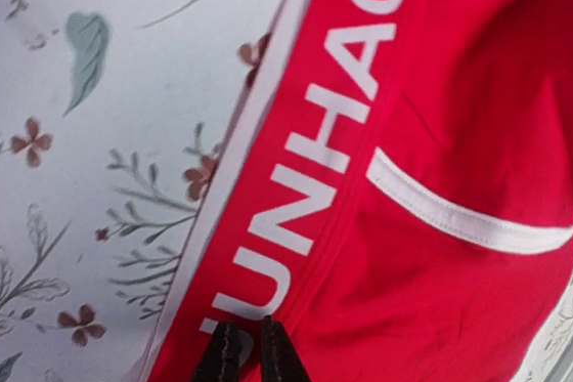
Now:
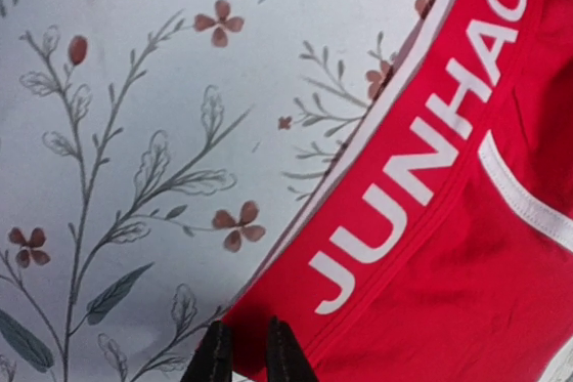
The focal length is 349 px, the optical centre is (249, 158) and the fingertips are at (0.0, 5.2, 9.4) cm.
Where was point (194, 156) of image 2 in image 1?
[31, 267]
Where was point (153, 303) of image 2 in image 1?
out of view
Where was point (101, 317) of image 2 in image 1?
out of view
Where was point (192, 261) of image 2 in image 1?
[52, 352]
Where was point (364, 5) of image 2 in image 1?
[178, 95]
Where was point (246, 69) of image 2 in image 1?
[59, 186]
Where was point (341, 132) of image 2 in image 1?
[161, 238]
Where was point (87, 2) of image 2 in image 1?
out of view
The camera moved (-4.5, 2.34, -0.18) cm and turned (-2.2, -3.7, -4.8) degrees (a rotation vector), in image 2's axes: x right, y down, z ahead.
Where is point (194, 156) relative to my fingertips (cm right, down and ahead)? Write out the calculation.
Match in image 1: (31, 267)
Lens distortion: too large to triangulate
Depth by eye ≈ 9.0 cm
Right of the camera = (x - centre x) * depth / focal length = (194 - 249) * 9.0 / 349 = -1.4 cm
Down from the camera = (y - centre y) * depth / focal length = (156 - 158) * 9.0 / 349 = -0.1 cm
From the fingertips = (right, down, depth) - fingertips = (-1.4, -0.1, 9.0) - (0.0, 5.2, 9.4) = (-1.4, -5.3, -0.4) cm
Would closing now pinch that exact spot? no
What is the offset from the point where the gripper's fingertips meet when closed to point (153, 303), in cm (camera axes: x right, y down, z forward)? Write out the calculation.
Match in image 1: out of view, so can't triangulate
Depth by eye ≈ 9.3 cm
Right of the camera ≈ -2.8 cm
Down from the camera ≈ 4.2 cm
From the fingertips = (right, down, depth) - fingertips = (-2.8, 4.2, 9.3) - (0.0, 5.2, 9.4) = (-2.8, -1.0, -0.1) cm
Would closing now pinch that exact spot? maybe
